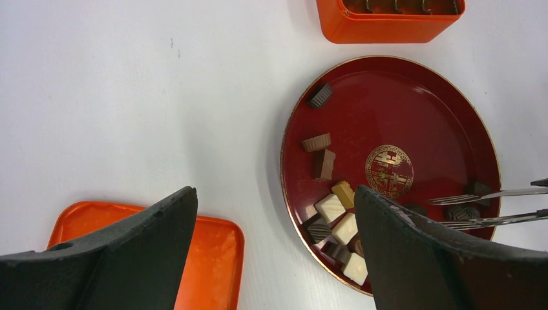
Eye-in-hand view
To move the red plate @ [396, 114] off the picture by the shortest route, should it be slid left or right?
right

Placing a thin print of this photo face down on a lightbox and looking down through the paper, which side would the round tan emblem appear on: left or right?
left

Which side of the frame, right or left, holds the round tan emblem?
right

